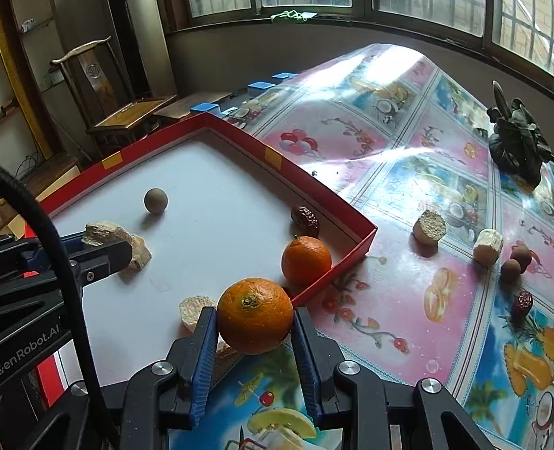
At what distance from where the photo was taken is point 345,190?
10.82 inches

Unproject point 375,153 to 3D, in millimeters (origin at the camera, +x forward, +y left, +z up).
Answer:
(324, -125, 90)

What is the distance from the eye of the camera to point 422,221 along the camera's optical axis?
0.218 metres

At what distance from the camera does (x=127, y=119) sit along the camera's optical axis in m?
1.231

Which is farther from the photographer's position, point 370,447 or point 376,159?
point 376,159

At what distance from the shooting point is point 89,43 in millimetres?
1053

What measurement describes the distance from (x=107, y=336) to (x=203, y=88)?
190.4cm

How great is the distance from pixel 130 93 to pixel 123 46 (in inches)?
13.30

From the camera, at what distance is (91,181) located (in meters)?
0.269

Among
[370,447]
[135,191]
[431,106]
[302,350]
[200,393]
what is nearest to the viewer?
[370,447]

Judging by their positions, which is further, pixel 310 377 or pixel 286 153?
pixel 286 153

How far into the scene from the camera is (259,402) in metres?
0.140

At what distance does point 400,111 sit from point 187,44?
1760 mm

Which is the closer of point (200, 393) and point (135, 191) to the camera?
point (200, 393)

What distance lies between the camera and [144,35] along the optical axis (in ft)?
4.269

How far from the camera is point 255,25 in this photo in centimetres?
123.2

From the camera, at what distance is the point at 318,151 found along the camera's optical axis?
1.056 feet

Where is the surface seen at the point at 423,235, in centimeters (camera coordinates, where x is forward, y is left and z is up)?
(21.5, -12.7, -0.6)

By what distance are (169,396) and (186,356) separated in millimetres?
17

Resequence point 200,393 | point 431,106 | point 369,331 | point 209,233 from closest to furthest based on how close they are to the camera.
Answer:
point 200,393
point 369,331
point 209,233
point 431,106

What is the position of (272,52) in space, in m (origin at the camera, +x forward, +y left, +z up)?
(1.312, 0.004, 0.954)

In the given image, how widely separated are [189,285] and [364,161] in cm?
24.2

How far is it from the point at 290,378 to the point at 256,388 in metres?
0.022
